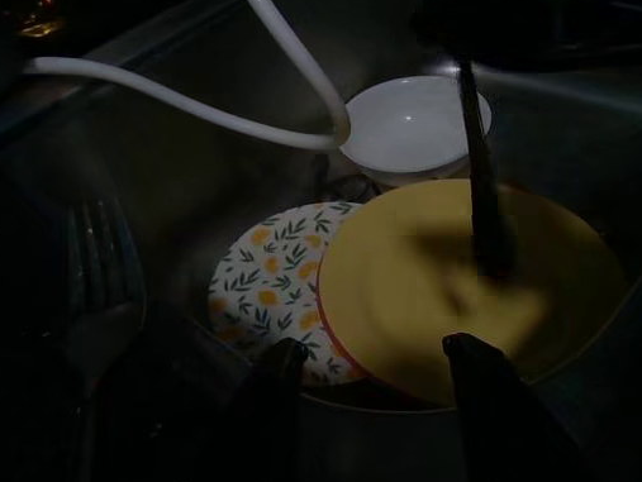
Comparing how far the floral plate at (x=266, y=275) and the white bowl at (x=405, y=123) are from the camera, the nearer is the floral plate.
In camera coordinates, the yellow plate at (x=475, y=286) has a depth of 36 centimeters.
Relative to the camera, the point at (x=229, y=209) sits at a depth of 45 centimeters.
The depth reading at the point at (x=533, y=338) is 31 centimeters.
